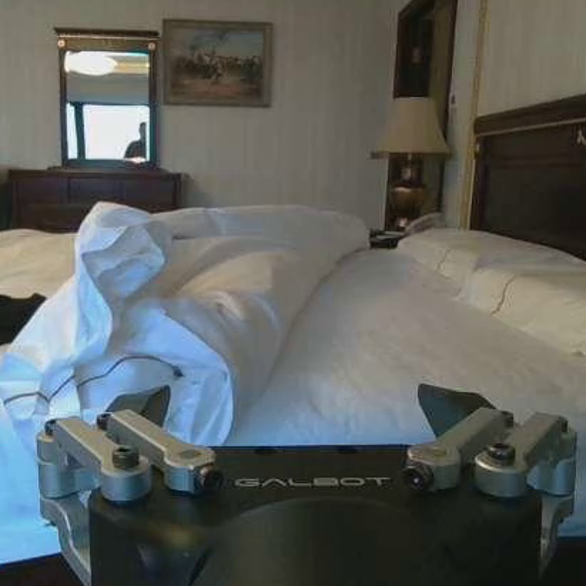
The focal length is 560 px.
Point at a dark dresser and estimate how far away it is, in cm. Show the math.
Pixel: (52, 200)
Endpoints: (10, 200), (178, 200)
Size in pixels = 178 - 10 = 168 px
Real size ≈ 113.7 cm
Depth = focal length × real size / size in pixels = 560 × 113.7 / 168 = 379.0 cm
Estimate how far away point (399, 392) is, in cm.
88.8
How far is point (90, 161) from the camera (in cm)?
420.2
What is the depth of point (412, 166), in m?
3.076
